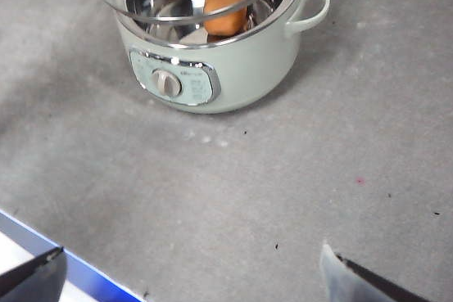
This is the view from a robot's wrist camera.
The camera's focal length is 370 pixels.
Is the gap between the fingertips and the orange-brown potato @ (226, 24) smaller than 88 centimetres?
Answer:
yes
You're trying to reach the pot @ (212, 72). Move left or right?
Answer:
I'd say right.
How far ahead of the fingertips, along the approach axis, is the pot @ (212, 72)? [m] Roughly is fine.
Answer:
About 0.33 metres, forward only.
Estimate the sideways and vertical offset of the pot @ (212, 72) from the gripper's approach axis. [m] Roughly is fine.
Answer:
It's 0.01 metres right and 0.04 metres up in the gripper's frame.
